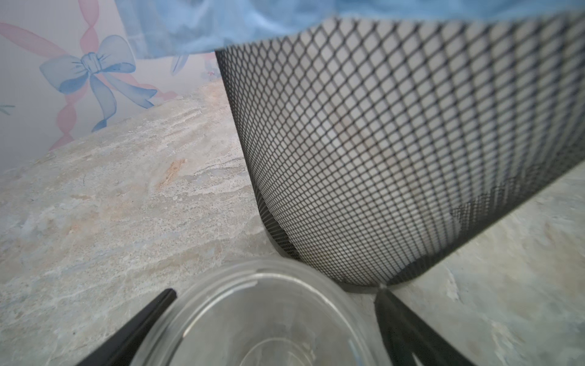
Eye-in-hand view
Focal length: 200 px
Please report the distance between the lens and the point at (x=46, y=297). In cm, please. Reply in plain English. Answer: The camera is 17.8cm from the point at (x=46, y=297).
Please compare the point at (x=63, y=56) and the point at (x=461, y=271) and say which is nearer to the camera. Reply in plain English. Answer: The point at (x=461, y=271) is closest.
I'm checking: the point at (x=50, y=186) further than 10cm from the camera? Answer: Yes.
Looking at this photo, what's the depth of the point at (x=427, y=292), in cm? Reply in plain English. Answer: The point at (x=427, y=292) sits about 16.7cm away.
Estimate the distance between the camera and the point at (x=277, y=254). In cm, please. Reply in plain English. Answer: 19.6cm from the camera.
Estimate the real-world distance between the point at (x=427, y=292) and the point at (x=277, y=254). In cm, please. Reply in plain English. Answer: About 12.8cm.
